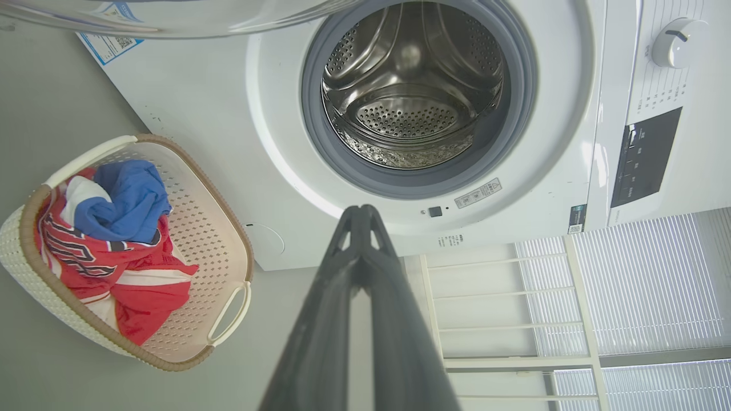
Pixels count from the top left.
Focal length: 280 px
greater camera distance (point 135,193, point 543,96)	point 543,96
distance camera to point 285,35 (inches)	15
lens-to-point 650,85 distance (inches)	14
